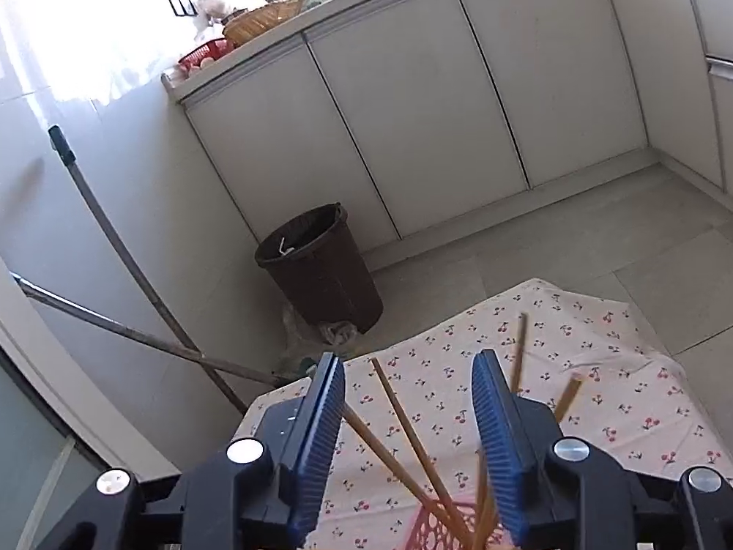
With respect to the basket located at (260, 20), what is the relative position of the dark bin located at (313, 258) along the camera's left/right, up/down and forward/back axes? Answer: right by 199 mm, then down by 670 mm, then back by 77 mm
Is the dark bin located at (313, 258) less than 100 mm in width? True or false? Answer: false
